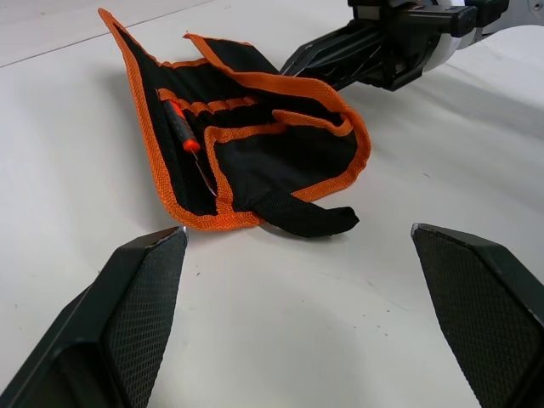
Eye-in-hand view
What's the depth of the orange-red grip at (179, 129) in this frame?
(A) 196 mm
(B) 314 mm
Answer: (A) 196 mm
What's the depth of pixel (253, 368) in this frame?
(A) 75 mm
(B) 134 mm
(C) 42 mm
Answer: (B) 134 mm
What's the depth of pixel (235, 257) in this frame?
(A) 49 mm
(B) 167 mm
(C) 91 mm
(D) 27 mm
Answer: (B) 167 mm
What's the depth of pixel (53, 249) in this frame?
(A) 76 mm
(B) 317 mm
(C) 155 mm
(D) 647 mm
Answer: (C) 155 mm
What's the depth of pixel (461, 357) in this frame?
(A) 167 mm
(B) 78 mm
Answer: (B) 78 mm
What's the depth of pixel (251, 257) in this frame?
(A) 86 mm
(B) 169 mm
Answer: (B) 169 mm
